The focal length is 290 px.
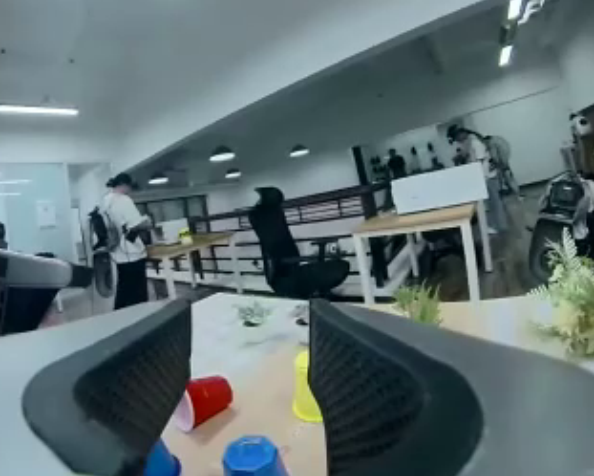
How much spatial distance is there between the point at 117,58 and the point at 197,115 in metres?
1.740

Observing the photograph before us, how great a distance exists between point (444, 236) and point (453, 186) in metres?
1.436

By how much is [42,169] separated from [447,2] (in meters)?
5.828

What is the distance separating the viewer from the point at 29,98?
10.015 ft

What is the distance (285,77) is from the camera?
2.582 meters

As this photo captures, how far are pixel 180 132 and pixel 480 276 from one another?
3922 mm

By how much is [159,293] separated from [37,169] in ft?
9.848

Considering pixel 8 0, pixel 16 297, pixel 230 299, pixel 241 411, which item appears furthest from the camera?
pixel 8 0

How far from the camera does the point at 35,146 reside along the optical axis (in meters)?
3.389

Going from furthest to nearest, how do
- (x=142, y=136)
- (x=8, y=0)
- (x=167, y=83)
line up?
(x=142, y=136) → (x=167, y=83) → (x=8, y=0)

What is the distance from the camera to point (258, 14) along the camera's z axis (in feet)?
8.340

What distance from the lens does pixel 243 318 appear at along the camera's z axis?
630mm

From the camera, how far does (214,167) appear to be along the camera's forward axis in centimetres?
552.1

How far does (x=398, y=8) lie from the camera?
6.158 feet

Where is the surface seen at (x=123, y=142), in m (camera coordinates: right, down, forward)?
(-3.294, -1.697, 4.630)

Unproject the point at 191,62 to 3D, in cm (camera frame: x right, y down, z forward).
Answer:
(-140.2, -235.7, 324.2)

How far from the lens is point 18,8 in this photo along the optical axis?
1.600m

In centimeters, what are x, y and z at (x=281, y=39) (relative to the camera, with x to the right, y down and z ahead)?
(-10.1, -201.9, 250.2)

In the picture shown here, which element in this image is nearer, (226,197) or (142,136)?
(142,136)

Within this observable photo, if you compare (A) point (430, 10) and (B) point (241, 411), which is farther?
(A) point (430, 10)

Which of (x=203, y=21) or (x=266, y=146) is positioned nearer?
(x=203, y=21)

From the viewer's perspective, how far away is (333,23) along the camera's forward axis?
7.204 feet

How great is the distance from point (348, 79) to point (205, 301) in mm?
5151
